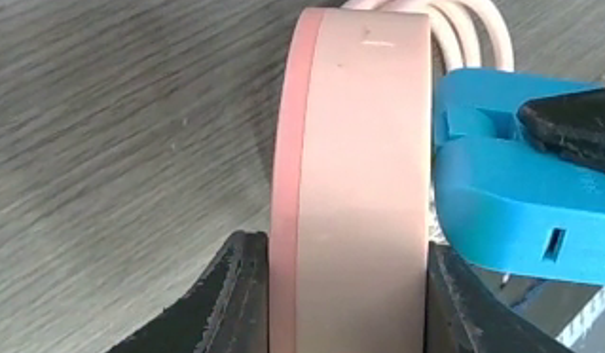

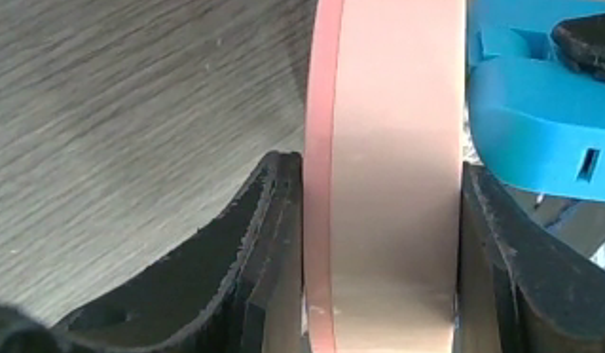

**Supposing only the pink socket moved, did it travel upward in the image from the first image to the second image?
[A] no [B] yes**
B

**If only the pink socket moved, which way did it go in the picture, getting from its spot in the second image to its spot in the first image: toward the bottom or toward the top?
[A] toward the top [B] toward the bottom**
B

